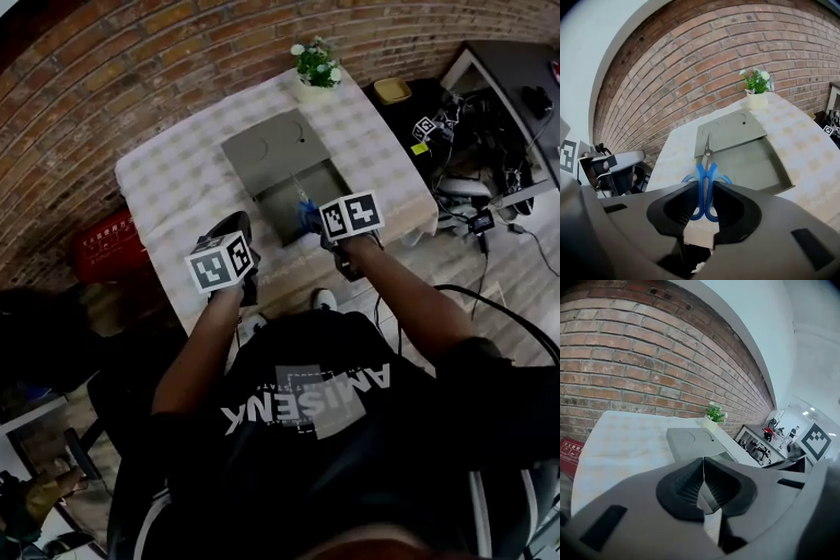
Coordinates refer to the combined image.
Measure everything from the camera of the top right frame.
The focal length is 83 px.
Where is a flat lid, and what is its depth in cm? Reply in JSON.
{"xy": [728, 132], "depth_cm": 27.9}
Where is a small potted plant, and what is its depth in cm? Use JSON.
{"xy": [758, 88], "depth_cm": 30.0}
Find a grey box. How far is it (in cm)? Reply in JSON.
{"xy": [758, 164], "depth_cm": 20.5}
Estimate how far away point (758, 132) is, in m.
0.22
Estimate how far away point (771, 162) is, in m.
0.19
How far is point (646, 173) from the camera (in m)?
1.01
